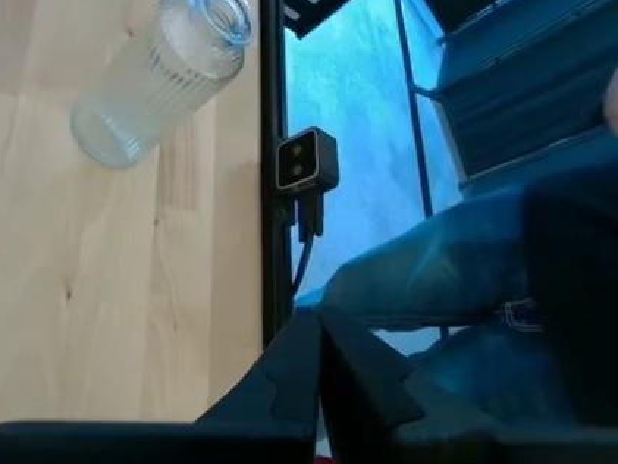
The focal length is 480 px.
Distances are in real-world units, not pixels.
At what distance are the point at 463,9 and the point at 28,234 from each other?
317.4 centimetres

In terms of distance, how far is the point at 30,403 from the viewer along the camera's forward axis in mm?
229

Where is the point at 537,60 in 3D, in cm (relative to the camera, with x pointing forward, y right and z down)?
(241.1, 110.4, -83.0)

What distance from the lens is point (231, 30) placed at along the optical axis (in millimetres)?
228

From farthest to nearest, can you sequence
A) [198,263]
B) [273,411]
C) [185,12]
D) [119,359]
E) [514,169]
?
[514,169] > [198,263] > [119,359] > [185,12] > [273,411]

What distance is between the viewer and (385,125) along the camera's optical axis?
2.341 metres

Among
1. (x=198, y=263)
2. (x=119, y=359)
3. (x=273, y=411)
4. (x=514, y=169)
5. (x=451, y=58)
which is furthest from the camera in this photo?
(x=451, y=58)

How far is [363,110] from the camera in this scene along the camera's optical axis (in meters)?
2.226

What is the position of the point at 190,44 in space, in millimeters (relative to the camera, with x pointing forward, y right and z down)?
(224, -57, -89)

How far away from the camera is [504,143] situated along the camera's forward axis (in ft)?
8.439

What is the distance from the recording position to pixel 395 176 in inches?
89.58

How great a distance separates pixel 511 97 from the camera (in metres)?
2.530

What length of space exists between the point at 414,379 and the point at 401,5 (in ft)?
10.618

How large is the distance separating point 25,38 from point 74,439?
12.78 inches

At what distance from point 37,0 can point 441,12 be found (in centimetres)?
317.0

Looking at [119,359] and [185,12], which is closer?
[185,12]

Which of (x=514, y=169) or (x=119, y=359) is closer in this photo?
(x=119, y=359)

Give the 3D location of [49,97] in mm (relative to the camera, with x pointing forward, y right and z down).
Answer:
(282, -161, -83)

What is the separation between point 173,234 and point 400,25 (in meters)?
2.838

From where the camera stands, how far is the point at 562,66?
2316 millimetres

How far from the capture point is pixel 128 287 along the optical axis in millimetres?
285

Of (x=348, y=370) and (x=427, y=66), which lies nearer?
(x=348, y=370)

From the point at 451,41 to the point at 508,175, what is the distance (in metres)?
0.990
